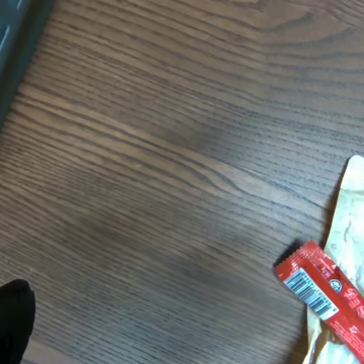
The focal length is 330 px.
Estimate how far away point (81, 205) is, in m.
0.225
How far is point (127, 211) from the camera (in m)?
0.224
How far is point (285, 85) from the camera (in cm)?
22.7
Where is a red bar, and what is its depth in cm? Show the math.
Pixel: (322, 297)
Edges: (324, 321), (357, 290)
Span in pixels = sqrt((357 - 324)^2 + (321 - 290)^2) = 45 px
True span ≈ 2.8 cm
Distance = focal length * true span / span in pixels = 330 * 2.8 / 45 = 20.5 cm
